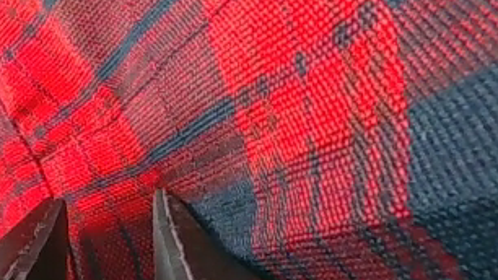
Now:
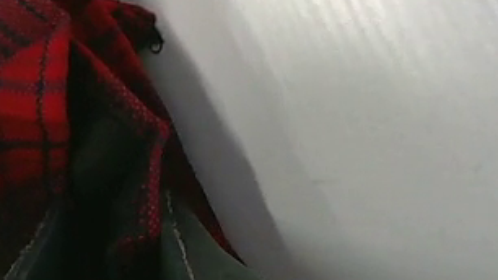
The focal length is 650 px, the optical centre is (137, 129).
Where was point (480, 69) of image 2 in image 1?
out of view
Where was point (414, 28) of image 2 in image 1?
out of view
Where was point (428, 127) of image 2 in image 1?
out of view
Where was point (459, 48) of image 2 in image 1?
out of view
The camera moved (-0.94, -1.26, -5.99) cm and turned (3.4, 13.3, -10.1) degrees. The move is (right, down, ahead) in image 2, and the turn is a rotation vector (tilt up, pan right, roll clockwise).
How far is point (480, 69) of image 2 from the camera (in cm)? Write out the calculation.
In image 1: out of view, so can't triangulate
Depth ≈ 10.5 cm
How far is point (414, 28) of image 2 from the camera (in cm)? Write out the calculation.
In image 1: out of view, so can't triangulate
Depth ≈ 11.3 cm
